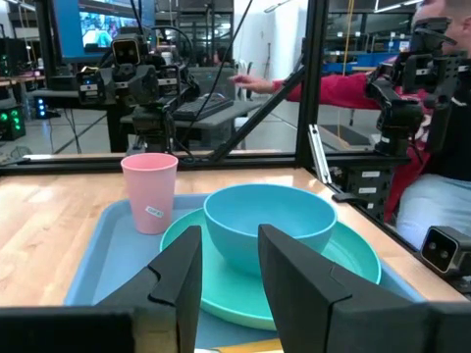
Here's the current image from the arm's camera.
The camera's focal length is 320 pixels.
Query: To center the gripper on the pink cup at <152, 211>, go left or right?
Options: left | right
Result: left
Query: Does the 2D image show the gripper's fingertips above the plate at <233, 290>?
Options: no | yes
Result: yes
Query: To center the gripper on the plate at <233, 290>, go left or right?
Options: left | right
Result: right
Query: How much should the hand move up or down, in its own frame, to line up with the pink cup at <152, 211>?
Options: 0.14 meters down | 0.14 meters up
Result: 0.14 meters down
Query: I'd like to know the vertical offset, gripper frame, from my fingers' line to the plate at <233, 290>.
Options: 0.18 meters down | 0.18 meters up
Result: 0.18 meters down
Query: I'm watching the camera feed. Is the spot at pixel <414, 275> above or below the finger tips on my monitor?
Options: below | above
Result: below
